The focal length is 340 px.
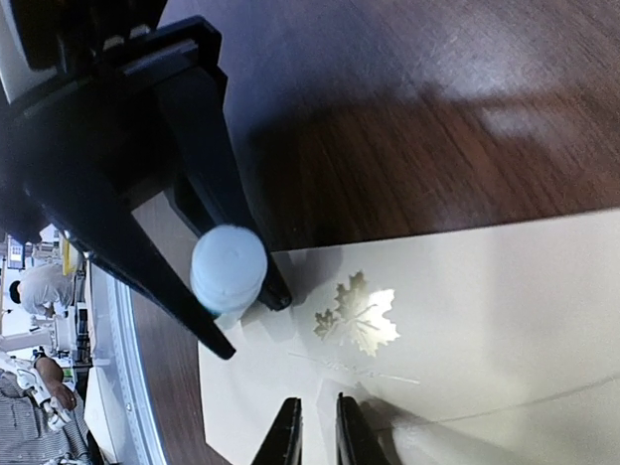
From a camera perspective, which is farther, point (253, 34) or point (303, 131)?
point (253, 34)

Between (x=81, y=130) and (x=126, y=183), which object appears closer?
(x=81, y=130)

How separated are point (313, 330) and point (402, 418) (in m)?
0.042

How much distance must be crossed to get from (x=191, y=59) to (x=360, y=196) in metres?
0.076

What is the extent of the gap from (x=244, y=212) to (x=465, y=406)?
80 millimetres

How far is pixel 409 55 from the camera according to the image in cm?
8.7

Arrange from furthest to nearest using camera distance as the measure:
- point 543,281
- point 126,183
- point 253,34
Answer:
point 253,34 → point 126,183 → point 543,281

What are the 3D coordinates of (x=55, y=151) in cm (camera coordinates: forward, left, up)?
(7.1, 6.8, 2.2)

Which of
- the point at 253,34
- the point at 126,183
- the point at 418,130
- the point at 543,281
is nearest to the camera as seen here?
the point at 543,281

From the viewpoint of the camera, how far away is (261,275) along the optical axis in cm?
7.6

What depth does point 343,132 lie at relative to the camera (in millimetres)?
105

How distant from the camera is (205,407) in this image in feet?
0.557

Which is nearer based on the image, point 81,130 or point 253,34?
point 81,130

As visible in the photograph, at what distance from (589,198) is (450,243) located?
0.035 meters

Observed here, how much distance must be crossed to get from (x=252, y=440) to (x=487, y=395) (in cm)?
11.1

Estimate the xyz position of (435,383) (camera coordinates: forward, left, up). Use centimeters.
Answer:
(7.5, -3.1, -3.8)

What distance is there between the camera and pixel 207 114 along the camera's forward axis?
9.4 cm

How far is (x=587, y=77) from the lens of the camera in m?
0.051

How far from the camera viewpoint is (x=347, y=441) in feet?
0.225

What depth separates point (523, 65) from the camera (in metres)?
0.062

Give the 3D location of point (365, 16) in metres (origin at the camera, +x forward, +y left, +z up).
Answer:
(0.100, -0.019, 0.075)

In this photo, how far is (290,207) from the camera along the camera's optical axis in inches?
4.83

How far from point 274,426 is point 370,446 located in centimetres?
2.4
